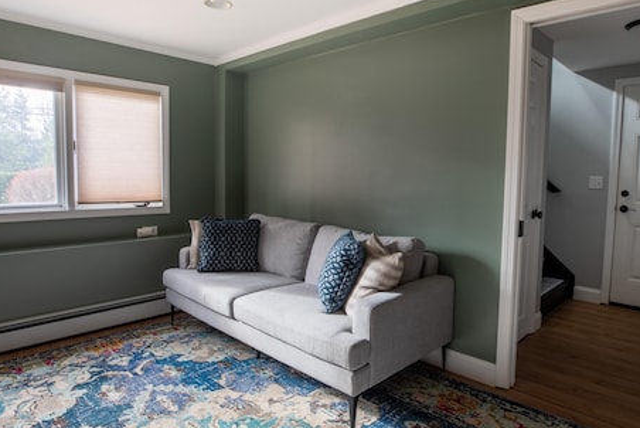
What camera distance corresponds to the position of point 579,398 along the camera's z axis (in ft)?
8.07

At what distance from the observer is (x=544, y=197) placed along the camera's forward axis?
343cm

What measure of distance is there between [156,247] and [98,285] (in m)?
0.53

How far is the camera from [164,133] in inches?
163

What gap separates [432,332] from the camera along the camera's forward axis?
263 centimetres

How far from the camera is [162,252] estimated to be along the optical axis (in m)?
3.99

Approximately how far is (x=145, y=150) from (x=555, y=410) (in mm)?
3715

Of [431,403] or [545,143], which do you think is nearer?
[431,403]

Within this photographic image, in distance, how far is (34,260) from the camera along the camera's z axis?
335 centimetres

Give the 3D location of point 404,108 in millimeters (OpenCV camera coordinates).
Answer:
(597, -741, 3046)

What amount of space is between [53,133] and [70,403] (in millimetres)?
2108

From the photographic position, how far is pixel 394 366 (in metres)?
2.40

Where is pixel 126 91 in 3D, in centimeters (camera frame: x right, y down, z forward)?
(-165, -106, 390)

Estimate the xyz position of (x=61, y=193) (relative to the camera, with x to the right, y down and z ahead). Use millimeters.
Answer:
(-2056, -166, 3669)

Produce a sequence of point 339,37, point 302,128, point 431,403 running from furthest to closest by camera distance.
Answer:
point 302,128, point 339,37, point 431,403

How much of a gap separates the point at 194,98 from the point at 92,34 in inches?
38.5

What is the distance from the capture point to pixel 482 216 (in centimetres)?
264

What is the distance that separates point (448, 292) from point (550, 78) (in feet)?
6.21

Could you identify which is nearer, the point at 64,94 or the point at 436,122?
the point at 436,122

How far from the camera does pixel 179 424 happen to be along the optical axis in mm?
2319

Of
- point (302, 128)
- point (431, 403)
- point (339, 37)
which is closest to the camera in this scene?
point (431, 403)

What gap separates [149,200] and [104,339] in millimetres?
1254

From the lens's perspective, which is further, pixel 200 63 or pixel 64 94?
pixel 200 63
